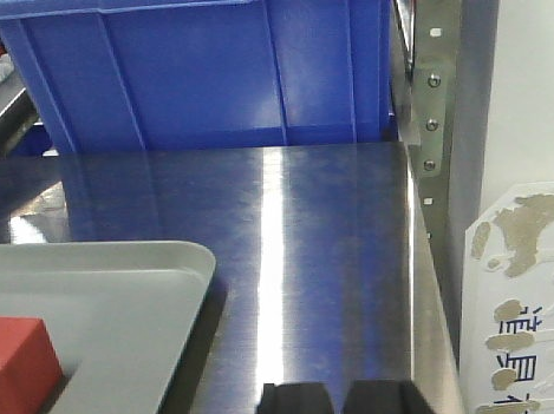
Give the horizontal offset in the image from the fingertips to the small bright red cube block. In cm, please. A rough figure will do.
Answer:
left by 13 cm
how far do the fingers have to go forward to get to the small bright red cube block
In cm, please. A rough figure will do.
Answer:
11 cm
